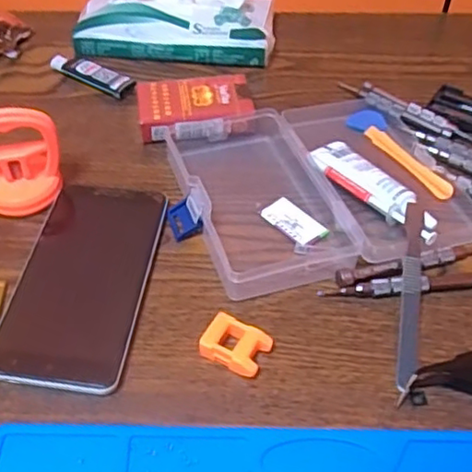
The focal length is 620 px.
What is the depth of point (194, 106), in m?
0.469
